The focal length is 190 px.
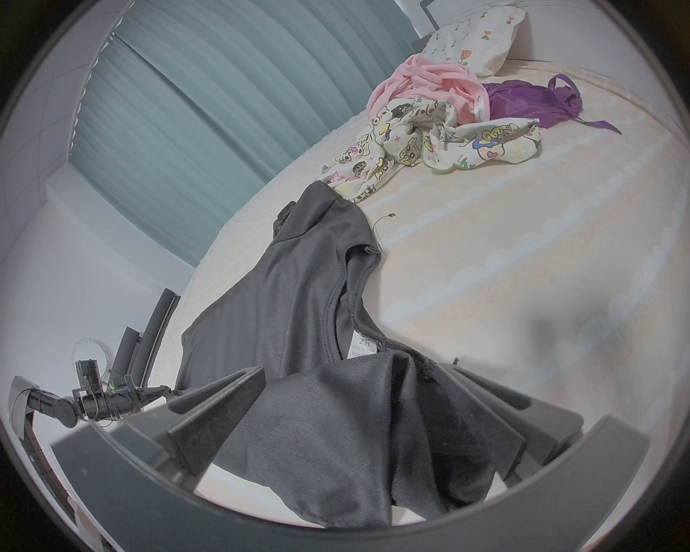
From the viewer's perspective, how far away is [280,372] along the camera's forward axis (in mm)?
160

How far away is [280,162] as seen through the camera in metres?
1.322

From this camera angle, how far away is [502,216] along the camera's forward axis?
0.125 metres

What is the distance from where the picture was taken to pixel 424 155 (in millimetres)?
199

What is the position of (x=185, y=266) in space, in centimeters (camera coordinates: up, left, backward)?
(12.8, 211.7, -200.3)

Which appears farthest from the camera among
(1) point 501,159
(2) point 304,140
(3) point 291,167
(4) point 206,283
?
(2) point 304,140

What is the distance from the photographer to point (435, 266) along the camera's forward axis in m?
0.143

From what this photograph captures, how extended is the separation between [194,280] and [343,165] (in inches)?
42.78

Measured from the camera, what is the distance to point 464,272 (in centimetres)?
12.5

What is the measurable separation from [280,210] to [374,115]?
34.7 centimetres

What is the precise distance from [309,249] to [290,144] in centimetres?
143.2

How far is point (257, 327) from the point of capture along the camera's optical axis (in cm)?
23.0

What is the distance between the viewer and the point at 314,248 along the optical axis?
23.8 cm

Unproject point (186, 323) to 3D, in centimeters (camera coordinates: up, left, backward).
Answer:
(-17.1, 57.3, -53.4)

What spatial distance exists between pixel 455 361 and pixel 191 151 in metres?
2.030

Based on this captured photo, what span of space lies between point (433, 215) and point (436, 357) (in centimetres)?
13.3

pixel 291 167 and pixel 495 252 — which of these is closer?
pixel 495 252

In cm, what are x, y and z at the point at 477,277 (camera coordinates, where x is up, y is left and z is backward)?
(-0.1, -9.5, -11.7)

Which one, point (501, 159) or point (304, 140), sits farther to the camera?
point (304, 140)

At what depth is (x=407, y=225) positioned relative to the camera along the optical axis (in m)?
0.184

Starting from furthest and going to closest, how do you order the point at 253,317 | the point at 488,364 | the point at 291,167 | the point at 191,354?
the point at 291,167 > the point at 191,354 > the point at 253,317 > the point at 488,364

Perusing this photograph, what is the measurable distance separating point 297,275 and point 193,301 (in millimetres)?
703

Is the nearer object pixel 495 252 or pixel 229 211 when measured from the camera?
pixel 495 252
